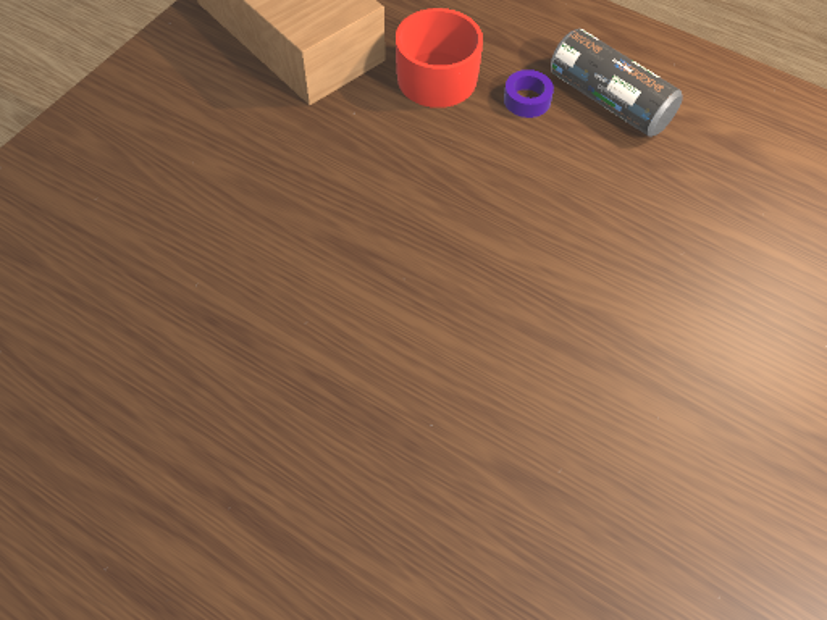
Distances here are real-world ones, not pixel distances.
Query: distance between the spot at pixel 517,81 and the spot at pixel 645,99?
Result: 13.5 cm
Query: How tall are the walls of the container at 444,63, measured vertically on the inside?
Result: 5.3 cm
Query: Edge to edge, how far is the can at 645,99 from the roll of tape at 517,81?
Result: 1.1 cm
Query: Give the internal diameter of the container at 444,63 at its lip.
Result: 8.0 cm
